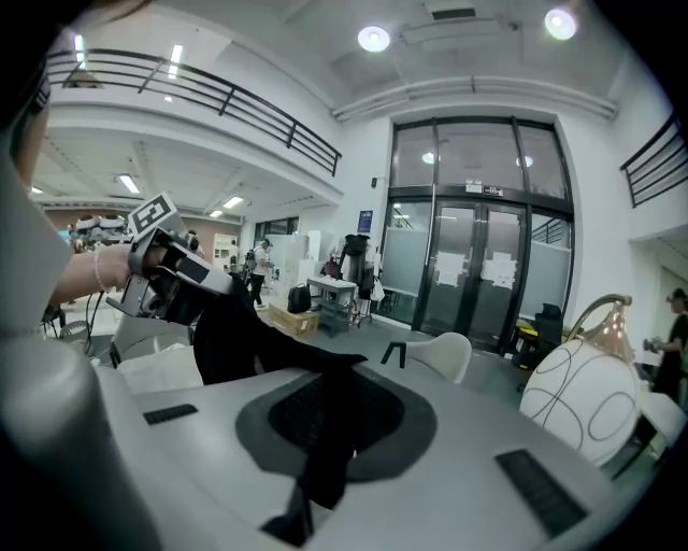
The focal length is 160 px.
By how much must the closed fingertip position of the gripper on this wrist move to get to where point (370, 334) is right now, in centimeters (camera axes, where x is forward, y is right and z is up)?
(240.3, 43.9, -81.1)

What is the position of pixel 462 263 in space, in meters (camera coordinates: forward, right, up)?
(2.319, 1.969, 0.281)

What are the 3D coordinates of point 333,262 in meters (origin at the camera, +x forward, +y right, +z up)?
(3.176, -0.188, 0.356)

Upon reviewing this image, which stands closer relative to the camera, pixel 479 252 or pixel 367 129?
pixel 479 252

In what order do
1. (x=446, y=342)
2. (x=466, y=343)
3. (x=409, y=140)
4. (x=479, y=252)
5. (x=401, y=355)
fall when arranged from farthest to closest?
(x=409, y=140) → (x=479, y=252) → (x=401, y=355) → (x=446, y=342) → (x=466, y=343)

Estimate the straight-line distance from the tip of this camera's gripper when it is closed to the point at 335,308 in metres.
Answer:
2.160

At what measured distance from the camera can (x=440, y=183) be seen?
8.028 ft

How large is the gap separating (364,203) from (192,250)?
3.262 m

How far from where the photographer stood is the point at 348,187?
3234 millimetres

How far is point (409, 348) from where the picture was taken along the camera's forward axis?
1.016 meters

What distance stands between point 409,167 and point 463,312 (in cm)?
294.4

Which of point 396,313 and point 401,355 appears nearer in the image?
point 401,355

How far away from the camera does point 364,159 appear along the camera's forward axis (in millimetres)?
2982

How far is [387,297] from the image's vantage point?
3.181 meters

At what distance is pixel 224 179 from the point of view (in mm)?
2608

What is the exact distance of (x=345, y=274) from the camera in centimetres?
284.0

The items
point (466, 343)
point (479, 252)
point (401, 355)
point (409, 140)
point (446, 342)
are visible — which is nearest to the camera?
point (466, 343)

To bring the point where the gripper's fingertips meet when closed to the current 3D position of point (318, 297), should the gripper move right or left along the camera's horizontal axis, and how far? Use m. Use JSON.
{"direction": "left", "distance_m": 0.405}

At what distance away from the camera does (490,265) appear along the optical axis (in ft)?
6.718

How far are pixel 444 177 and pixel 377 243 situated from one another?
1805 millimetres

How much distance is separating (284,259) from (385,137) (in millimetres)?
3641

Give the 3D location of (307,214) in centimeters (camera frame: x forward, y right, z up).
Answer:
(396.6, -91.0, 168.6)

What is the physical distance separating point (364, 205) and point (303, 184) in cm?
122.8

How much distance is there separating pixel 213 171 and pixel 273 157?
4.810ft

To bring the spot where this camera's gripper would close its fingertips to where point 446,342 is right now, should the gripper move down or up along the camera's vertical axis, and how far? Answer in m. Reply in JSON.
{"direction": "down", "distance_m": 0.328}

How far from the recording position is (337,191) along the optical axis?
3.223 metres
